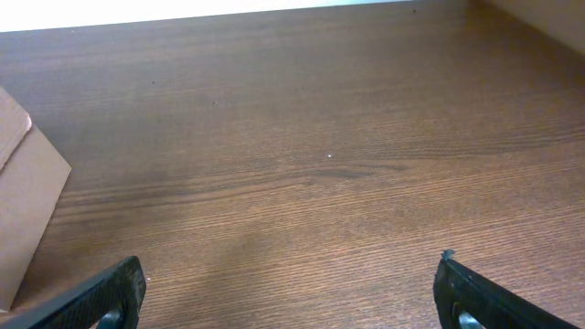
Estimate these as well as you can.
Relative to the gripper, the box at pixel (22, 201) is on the left.
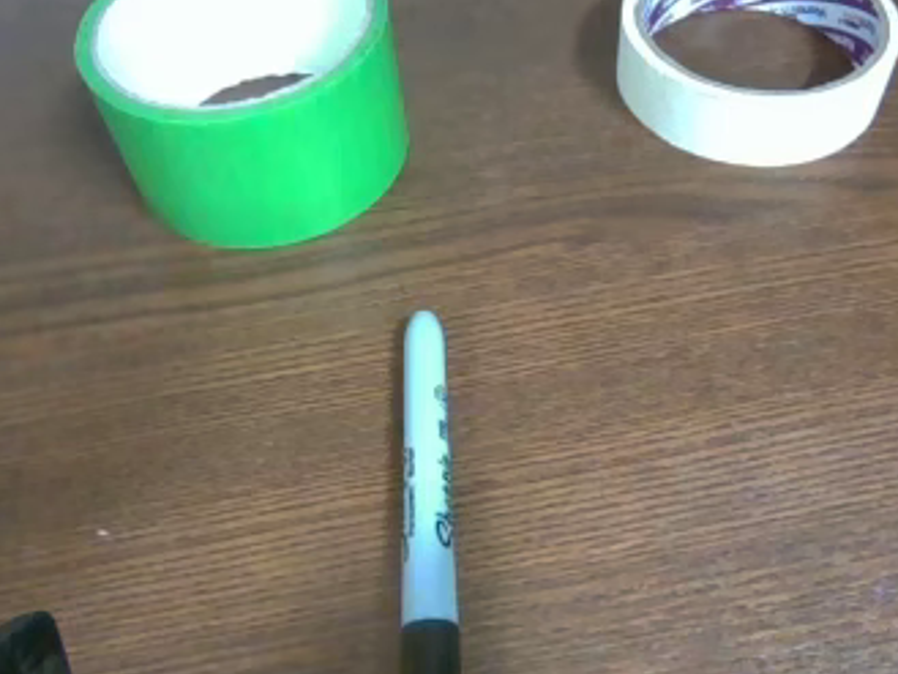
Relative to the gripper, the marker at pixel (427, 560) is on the left.
